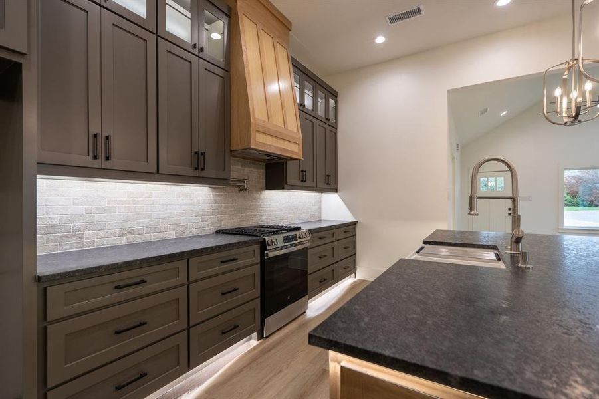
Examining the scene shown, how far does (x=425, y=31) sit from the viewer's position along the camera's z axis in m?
3.48

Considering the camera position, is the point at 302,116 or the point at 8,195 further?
the point at 302,116

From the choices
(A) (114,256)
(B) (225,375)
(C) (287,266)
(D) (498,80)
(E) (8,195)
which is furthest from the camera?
(D) (498,80)

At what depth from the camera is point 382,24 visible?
10.9ft

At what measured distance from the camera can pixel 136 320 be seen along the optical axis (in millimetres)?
1609

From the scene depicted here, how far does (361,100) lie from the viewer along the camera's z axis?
176 inches

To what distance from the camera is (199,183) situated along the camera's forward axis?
239cm

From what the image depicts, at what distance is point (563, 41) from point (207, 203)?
426 centimetres

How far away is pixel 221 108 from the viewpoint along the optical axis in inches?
100.0

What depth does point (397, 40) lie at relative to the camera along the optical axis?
145 inches

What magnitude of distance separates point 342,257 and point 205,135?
8.42ft

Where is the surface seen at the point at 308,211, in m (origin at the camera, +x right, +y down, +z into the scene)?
(0.14, 0.19, 4.46)

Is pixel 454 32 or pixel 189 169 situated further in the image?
pixel 454 32

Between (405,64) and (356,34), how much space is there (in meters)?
1.04

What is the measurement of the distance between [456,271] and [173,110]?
6.91ft

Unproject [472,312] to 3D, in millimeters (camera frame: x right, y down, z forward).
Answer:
(464, 305, 764)

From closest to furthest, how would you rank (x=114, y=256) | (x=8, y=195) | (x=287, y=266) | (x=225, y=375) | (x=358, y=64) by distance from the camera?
(x=8, y=195) → (x=114, y=256) → (x=225, y=375) → (x=287, y=266) → (x=358, y=64)

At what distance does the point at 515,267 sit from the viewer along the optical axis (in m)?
1.27

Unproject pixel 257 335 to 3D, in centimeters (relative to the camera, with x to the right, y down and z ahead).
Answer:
(-38, 122, 256)

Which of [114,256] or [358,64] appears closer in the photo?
[114,256]

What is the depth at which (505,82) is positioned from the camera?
11.7ft

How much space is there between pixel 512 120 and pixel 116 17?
8.43 metres

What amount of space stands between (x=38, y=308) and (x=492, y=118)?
25.7 ft
